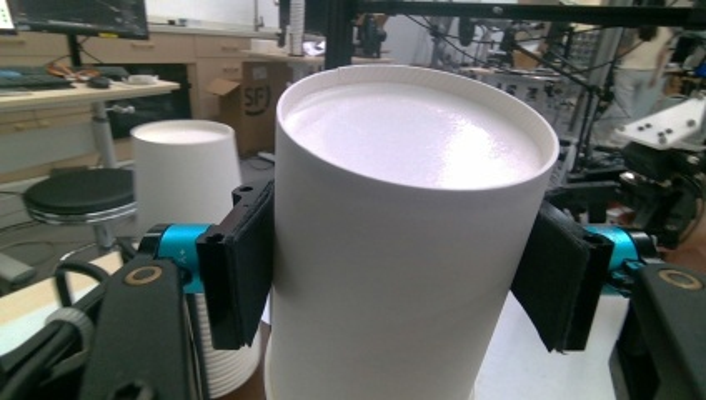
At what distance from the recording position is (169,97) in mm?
2537

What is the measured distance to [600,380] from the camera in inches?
12.22

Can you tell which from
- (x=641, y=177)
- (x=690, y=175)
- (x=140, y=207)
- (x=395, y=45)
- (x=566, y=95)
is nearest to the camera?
(x=140, y=207)

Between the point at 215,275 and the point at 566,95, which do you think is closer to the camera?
the point at 215,275

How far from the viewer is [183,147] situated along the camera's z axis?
188mm

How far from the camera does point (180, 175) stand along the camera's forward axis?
0.629 feet

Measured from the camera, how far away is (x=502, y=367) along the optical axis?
0.315 meters

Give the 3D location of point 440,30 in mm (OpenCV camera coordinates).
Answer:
(1003, -1947, 4148)

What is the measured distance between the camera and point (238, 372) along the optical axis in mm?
264

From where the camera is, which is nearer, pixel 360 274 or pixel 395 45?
pixel 360 274

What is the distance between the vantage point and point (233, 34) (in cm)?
276.3

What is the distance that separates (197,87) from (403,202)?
2975mm

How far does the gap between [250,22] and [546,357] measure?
361.1cm

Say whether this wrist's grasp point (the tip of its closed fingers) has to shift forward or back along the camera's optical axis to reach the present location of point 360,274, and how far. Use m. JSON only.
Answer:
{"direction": "back", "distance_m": 0.040}

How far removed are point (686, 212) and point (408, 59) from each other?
5.024 meters

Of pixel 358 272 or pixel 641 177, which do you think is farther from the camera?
pixel 641 177

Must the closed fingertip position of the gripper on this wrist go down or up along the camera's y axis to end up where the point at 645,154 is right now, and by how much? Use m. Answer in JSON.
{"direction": "up", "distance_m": 0.049}

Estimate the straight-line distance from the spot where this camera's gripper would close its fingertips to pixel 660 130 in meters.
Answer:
0.333

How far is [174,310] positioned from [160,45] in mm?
2830

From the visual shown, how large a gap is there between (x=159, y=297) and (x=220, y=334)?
0.074 feet

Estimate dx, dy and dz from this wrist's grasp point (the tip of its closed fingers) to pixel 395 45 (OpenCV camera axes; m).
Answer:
(0.531, -1.985, 4.517)

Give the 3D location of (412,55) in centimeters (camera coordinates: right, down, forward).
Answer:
(80.9, -198.1, 496.3)

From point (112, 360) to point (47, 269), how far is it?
1732 millimetres

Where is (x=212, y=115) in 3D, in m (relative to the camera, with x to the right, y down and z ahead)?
(-1.114, -0.664, 2.847)

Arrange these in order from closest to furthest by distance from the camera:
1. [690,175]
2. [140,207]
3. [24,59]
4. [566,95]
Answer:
1. [140,207]
2. [690,175]
3. [566,95]
4. [24,59]

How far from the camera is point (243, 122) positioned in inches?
100.55

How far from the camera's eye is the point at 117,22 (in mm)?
1552
